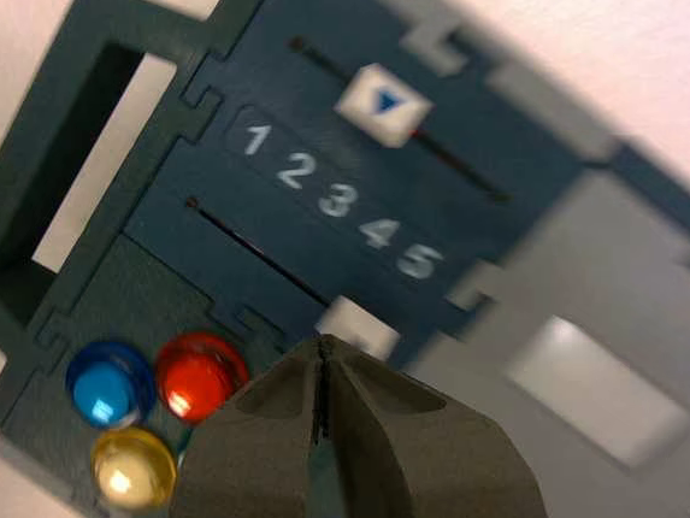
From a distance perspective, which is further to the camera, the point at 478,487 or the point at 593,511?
the point at 593,511

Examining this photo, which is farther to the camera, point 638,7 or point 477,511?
point 638,7

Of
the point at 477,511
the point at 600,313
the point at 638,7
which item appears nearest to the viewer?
the point at 477,511

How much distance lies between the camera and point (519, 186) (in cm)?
14.8

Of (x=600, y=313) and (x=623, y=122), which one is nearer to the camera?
(x=600, y=313)

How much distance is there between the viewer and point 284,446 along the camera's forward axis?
0.249 feet

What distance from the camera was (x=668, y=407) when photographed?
0.537ft

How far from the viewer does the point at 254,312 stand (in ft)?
0.529

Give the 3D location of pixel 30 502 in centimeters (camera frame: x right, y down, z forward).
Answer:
(-19.4, 15.1, 29.5)

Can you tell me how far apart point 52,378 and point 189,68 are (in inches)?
4.65

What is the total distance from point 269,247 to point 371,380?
6.5cm

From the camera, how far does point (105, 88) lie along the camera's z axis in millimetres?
154

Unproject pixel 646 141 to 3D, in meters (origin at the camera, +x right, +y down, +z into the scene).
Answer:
(0.124, -0.049, 0.227)

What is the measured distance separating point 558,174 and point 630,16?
4.47 inches

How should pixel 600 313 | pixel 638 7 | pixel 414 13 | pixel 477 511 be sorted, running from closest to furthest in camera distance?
pixel 477 511 < pixel 414 13 < pixel 600 313 < pixel 638 7

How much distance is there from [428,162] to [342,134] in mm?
25

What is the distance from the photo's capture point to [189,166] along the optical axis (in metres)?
0.150

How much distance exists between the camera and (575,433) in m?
0.168

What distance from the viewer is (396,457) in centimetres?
7.5

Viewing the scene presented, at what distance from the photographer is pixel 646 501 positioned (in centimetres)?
17.2

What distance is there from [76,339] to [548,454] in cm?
16.1

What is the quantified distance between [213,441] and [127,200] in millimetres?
103

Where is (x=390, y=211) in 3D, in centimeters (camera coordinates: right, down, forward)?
(1.3, -1.4, 15.1)
